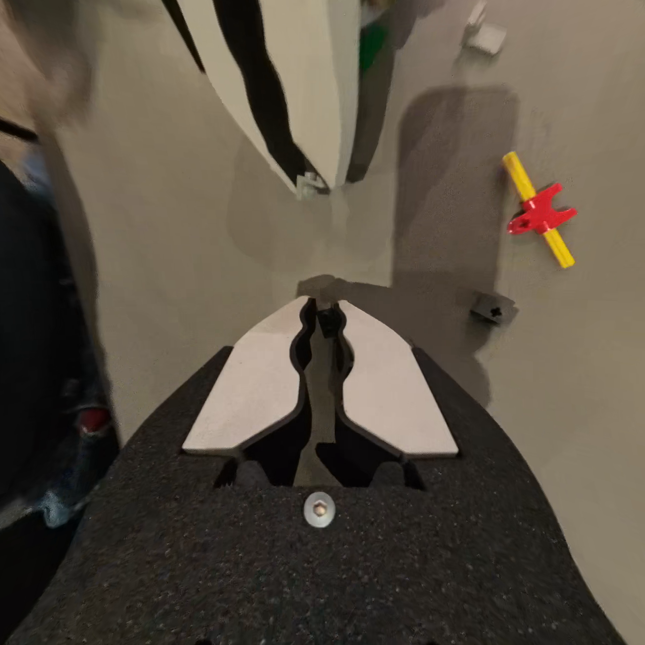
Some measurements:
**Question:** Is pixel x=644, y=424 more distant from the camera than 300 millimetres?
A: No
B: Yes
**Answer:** A

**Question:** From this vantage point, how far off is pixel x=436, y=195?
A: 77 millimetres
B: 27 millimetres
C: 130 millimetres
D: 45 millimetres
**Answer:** C

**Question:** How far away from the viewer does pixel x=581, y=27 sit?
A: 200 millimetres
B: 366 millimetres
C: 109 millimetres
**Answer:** C

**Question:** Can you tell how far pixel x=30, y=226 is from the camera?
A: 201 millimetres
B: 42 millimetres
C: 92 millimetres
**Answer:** A

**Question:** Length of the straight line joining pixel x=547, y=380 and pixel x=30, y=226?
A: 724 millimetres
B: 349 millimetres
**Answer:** B

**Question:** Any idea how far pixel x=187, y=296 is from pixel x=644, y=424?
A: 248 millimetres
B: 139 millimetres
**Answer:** A

